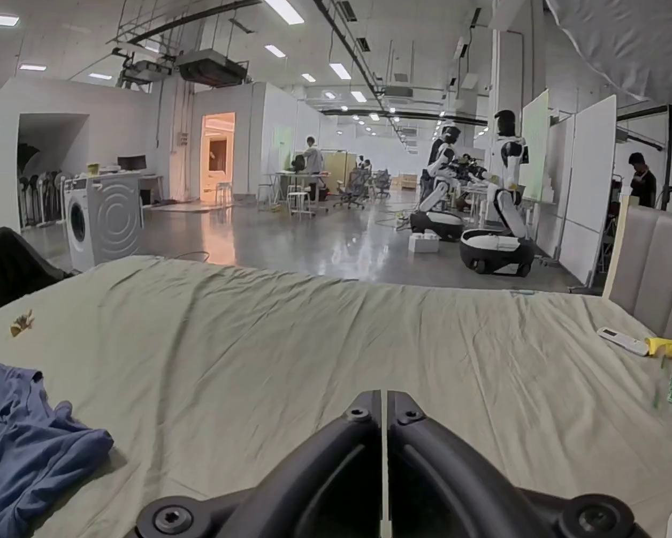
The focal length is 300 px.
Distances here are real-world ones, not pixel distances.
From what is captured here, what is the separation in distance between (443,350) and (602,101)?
9.417ft

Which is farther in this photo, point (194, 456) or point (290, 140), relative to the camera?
point (290, 140)

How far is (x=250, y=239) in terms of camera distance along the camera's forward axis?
399.8cm

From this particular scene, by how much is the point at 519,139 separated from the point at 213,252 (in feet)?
11.120

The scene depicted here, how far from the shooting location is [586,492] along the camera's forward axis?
22.0 centimetres

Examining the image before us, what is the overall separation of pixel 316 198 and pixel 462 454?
6.084 meters

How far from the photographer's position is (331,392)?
0.472 m

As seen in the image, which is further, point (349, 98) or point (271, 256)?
point (349, 98)

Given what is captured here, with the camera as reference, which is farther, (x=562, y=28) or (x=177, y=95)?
(x=177, y=95)

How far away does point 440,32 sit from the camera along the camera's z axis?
16.822ft

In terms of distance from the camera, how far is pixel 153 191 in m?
6.436

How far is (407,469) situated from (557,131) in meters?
4.277

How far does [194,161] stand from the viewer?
6805 mm

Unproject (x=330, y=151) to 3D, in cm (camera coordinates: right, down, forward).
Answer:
(-18.0, -261.7, 651.7)

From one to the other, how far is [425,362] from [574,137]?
3.428 m

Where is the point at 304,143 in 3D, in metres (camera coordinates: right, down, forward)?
(-0.859, -3.082, 7.148)

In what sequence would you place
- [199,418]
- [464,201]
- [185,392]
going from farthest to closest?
[464,201] → [185,392] → [199,418]

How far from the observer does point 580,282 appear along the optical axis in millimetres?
2267

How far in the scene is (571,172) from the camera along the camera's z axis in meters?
2.523

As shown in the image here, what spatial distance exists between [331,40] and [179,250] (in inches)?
225.82

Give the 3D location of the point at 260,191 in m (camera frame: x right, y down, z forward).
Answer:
(-1.765, -1.751, 6.788)

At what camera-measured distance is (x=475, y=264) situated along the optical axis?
2.617 meters

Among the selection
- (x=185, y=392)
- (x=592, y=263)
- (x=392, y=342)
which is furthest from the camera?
(x=592, y=263)
